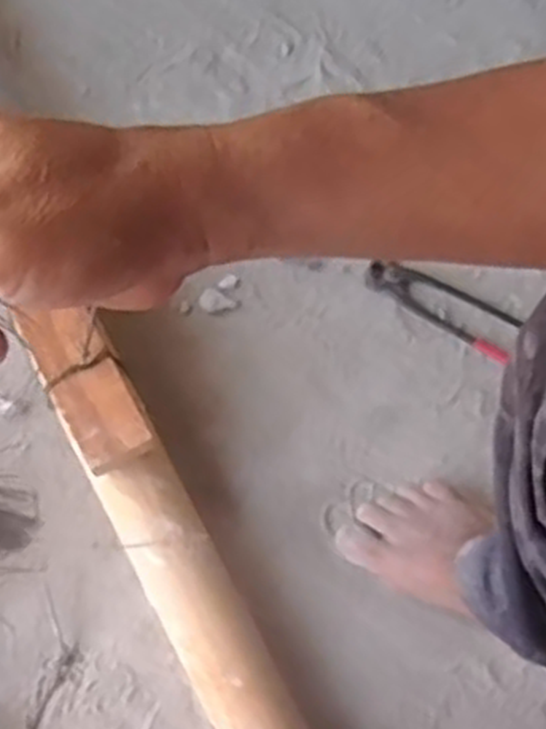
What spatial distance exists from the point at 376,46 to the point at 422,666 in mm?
547

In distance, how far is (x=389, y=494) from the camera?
2.519 feet

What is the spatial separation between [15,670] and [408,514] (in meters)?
0.336

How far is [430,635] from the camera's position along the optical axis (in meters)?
0.761

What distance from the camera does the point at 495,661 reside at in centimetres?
75.4

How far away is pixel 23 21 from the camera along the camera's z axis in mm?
858

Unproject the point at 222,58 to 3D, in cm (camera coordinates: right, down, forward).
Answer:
(-5.0, -28.9, 89.8)

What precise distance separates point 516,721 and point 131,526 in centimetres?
33.4

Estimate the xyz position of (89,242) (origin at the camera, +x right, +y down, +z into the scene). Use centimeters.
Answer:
(-5.4, -3.5, 27.4)

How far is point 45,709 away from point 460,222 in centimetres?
58.0

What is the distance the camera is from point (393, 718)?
0.732m

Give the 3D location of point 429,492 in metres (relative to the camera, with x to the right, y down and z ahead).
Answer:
(0.122, 0.102, 0.762)

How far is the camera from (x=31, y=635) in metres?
0.741

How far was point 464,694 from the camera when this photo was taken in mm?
745

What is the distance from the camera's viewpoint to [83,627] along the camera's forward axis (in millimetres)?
747

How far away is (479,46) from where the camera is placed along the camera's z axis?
87.9 centimetres
